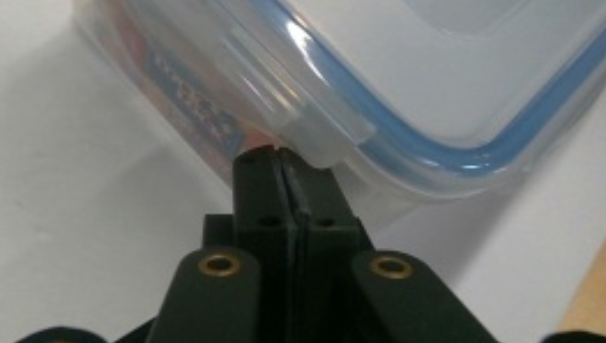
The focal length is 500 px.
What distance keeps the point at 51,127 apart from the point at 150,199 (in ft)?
0.113

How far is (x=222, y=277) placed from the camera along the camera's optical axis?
0.238ft

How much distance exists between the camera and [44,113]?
0.441 ft

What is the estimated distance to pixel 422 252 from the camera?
15.7 centimetres

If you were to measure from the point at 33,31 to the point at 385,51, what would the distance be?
0.121 m

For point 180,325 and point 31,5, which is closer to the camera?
point 180,325

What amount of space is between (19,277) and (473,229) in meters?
0.136

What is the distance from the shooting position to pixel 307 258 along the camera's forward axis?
82 millimetres

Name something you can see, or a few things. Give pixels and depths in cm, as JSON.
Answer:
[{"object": "container", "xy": [399, 31], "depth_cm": 20.1}]

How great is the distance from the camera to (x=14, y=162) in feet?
0.410

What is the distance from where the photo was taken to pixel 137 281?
0.122 meters

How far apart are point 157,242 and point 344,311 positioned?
0.066m

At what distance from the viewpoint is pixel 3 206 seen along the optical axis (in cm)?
11.9

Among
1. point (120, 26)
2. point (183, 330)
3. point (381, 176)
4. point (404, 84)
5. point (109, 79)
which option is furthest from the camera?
point (404, 84)

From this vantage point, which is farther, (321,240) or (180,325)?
(321,240)

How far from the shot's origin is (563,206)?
0.188m

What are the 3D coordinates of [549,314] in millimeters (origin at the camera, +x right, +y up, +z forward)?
(76, -45, 164)

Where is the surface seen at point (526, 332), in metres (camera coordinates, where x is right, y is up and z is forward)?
(0.067, -0.049, 0.157)
